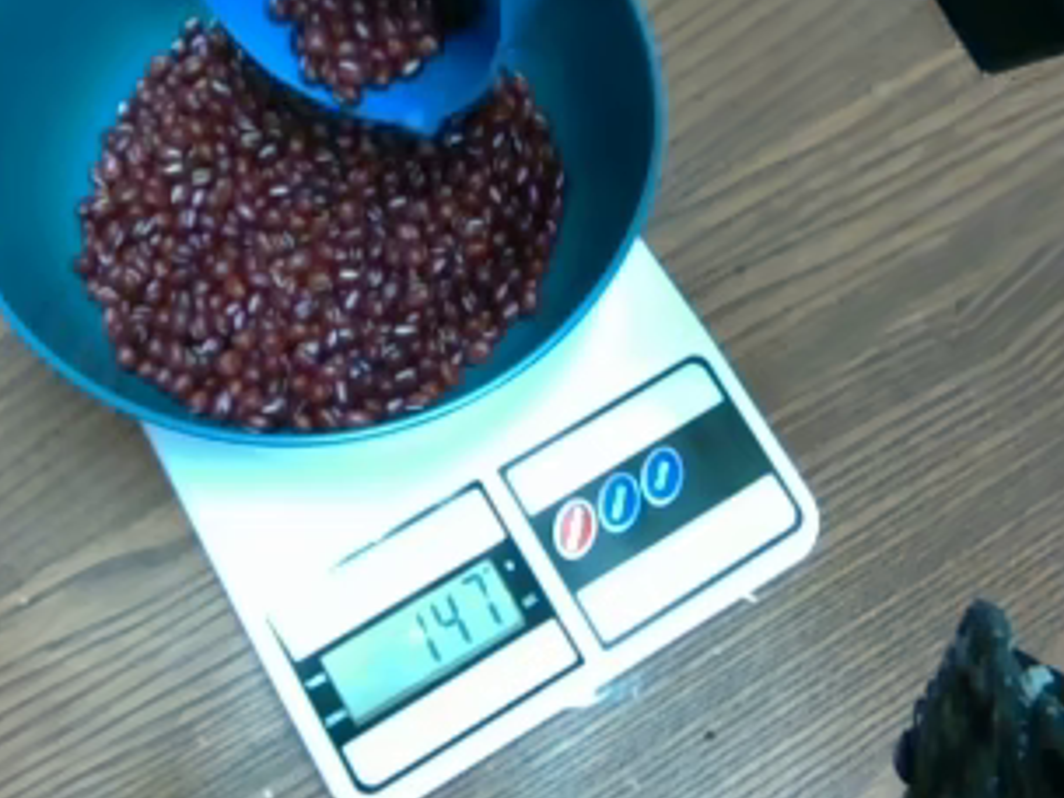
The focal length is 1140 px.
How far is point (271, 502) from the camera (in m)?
0.312
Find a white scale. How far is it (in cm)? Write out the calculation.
Position in the image: (470, 561)
Opposite edges: (250, 632), (739, 388)
Size in pixels = √((739 − 250)² + (632 − 388)²) = 546 px
Real size ≈ 15.1 cm
Distance = focal length × real size ÷ size in pixels = 1140 × 15.1 ÷ 546 = 31.5 cm
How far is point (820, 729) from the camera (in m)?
0.307
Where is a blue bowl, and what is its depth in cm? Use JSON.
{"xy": [89, 1], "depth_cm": 30.5}
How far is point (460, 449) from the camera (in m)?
0.316
